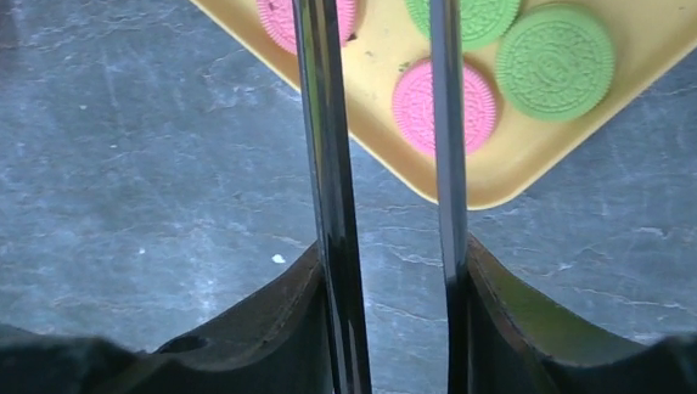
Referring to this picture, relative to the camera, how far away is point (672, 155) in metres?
0.200

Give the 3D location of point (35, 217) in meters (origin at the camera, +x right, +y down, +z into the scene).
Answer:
(-0.206, 0.013, 0.370)

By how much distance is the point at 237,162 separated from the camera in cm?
28.4

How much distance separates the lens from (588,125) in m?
0.194

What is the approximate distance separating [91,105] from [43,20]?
0.047m

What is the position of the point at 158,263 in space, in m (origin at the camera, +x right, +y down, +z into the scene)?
(-0.119, 0.042, 0.349)

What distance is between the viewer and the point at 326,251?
11.2 cm

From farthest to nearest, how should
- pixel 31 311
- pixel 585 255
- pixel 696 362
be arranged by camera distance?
pixel 31 311
pixel 585 255
pixel 696 362

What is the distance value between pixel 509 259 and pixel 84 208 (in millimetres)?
262

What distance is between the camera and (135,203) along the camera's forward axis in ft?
1.076

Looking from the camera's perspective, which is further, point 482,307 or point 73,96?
point 73,96

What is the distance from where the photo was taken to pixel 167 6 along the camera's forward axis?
0.826 feet

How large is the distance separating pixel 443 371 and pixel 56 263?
27.7cm

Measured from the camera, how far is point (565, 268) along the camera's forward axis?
0.245 m

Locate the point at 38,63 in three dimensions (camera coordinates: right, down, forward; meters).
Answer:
(-0.167, -0.072, 0.299)

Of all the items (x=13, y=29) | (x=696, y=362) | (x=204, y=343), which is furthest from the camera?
(x=13, y=29)

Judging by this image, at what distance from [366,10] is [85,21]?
0.493 ft

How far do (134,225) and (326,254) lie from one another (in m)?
0.259

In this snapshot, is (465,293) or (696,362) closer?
(696,362)

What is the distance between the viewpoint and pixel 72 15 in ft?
0.898

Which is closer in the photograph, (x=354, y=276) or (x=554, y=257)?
(x=354, y=276)

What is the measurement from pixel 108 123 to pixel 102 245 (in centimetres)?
9.6

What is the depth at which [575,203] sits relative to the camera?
0.742 ft
